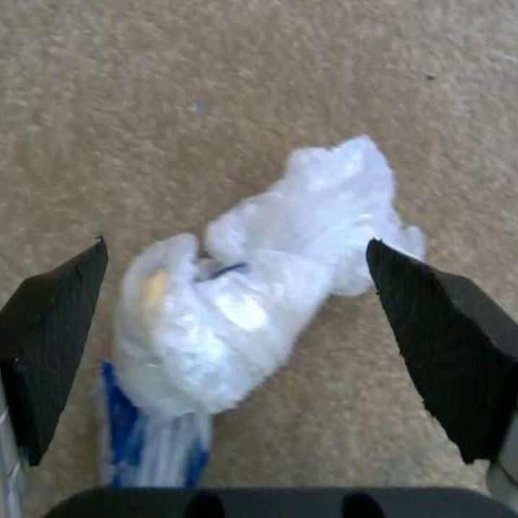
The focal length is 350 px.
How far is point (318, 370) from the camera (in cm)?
17.2
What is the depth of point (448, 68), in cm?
21.2
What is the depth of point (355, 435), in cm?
16.5
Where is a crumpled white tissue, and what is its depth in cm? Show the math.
Pixel: (265, 280)
Endpoints: (117, 376), (394, 193)
Span in the image = √((394 − 117)² + (376 − 193)²) = 332 px
Real span ≈ 14.3 cm
Depth = focal length × real span / span in the image = 350 × 14.3 / 332 = 15.1 cm
